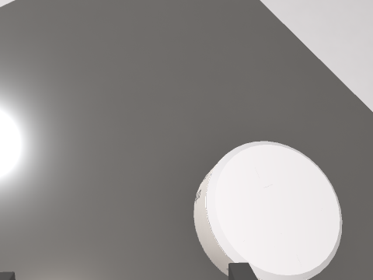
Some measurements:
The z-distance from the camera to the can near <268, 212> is 0.246 metres.
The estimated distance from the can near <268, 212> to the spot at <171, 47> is 0.145 metres.
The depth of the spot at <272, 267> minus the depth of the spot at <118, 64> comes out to -0.068 metres.
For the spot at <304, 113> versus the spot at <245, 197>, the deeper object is the spot at <304, 113>.
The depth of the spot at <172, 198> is 0.272 metres.
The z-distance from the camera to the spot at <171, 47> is 0.320 metres.
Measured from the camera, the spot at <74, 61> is 0.294 metres away.
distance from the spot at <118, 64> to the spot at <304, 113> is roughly 0.143 metres
